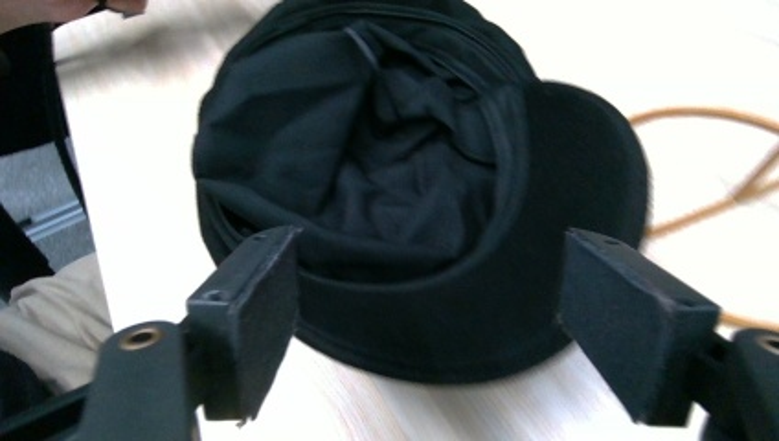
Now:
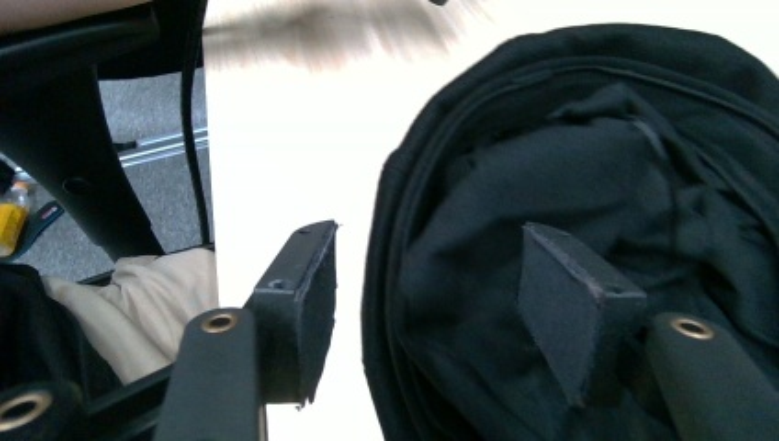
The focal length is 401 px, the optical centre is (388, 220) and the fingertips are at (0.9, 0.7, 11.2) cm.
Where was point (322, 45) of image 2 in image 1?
[167, 55]
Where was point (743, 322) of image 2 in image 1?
[467, 151]
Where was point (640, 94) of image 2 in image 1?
[379, 25]
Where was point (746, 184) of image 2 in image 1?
[462, 71]
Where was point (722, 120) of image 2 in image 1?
[434, 31]
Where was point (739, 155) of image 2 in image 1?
[451, 52]
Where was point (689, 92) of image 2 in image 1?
[406, 16]
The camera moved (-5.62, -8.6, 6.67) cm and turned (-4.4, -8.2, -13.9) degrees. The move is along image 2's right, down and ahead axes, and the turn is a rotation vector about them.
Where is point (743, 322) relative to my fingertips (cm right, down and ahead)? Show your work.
In image 1: (467, 151)
Lens distortion: small
Without the rotation = (467, 151) rotated by (4.4, 8.2, 13.9) degrees = (549, 145)
Shift in x = 549 − 743 = -194 px
Pixels from centre = 549 − 388 = 161 px
Depth = (focal length × move right − pixels from centre × move ahead) ÷ shift = (401 × (-5.62) − 161 × 6.67) ÷ (-194) = (-2253.62 − 1073.87) ÷ (-194) = -3327.49 ÷ (-194) = 17.2 cm
Right of the camera ≈ 15.4 cm
Down from the camera ≈ 4.4 cm
From the fingertips = (right, down, depth) − fingertips = (15.4, 4.4, 17.2) − (0.9, 0.7, 11.2) = (14.5, 3.7, 6.0) cm
Would closing now pinch that exact spot? no
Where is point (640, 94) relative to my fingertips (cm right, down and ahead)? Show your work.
In image 1: (379, 25)
Lens distortion: small
Without the rotation = (379, 25) rotated by (4.4, 8.2, 13.9) degrees = (491, -7)
Shift in x = 491 − 640 = -149 px
Pixels from centre = 491 − 388 = 103 px
Depth = (focal length × move right − pixels from centre × move ahead) ÷ shift = (401 × (-5.62) − 103 × 6.67) ÷ (-149) = (-2253.62 − 687.01) ÷ (-149) = -2940.63 ÷ (-149) = 19.7 cm
Right of the camera = (x − centre x) × depth ÷ focal length = (640 − 388) × 19.7 ÷ 401 = 12.4 cm
Down from the camera = (y − centre y) × depth ÷ focal length = (94 − 220) × 19.7 ÷ 401 = -6.2 cm
From the fingertips = (right, down, depth) − fingertips = (12.4, -6.2, 19.7) − (0.9, 0.7, 11.2) = (11.5, -6.9, 8.5) cm
Would closing now pinch that exact spot? no
